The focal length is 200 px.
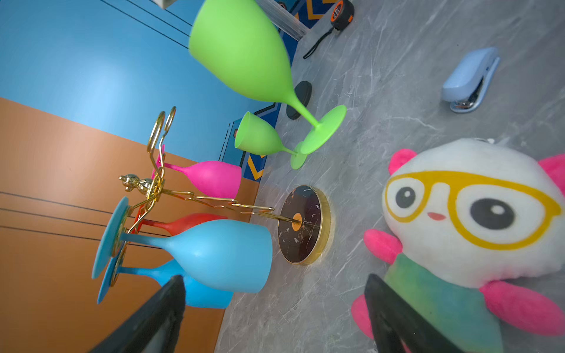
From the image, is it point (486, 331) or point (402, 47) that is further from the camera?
point (402, 47)

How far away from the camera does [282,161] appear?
60.3 centimetres

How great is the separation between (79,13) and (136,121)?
0.941 feet

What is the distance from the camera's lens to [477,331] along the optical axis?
14.5cm

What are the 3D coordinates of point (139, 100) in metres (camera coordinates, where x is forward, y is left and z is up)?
(0.592, 0.408, 0.203)

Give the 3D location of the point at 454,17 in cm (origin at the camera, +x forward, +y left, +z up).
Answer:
(27.2, -24.6, 20.0)

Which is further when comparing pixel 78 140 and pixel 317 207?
pixel 78 140

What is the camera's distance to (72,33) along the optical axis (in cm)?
52.5

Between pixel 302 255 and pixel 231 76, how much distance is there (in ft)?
1.01

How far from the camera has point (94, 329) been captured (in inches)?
21.70

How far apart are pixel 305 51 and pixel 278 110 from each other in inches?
8.37

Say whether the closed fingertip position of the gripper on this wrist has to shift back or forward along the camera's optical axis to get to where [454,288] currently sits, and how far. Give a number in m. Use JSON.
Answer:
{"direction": "forward", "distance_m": 0.058}

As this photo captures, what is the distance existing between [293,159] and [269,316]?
1.162 ft

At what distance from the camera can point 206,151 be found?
0.68 m

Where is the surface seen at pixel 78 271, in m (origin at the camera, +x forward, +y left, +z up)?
(0.533, 0.531, -0.250)

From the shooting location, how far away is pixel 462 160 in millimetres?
159

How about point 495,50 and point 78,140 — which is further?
point 78,140

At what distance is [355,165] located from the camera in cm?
35.0

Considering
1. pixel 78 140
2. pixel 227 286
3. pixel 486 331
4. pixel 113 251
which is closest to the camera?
pixel 486 331

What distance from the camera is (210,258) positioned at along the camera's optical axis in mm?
215

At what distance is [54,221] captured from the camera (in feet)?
1.67

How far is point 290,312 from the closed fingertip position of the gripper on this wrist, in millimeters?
363

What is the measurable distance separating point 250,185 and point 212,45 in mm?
585

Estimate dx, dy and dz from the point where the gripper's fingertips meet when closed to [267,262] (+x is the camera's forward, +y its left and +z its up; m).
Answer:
(0.142, 0.009, -0.049)

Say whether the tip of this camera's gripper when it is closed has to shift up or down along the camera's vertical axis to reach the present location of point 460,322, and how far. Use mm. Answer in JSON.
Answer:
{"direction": "down", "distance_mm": 54}

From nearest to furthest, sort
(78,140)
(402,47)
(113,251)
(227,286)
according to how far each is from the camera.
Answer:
(113,251), (227,286), (402,47), (78,140)

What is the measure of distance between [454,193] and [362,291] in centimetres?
18.7
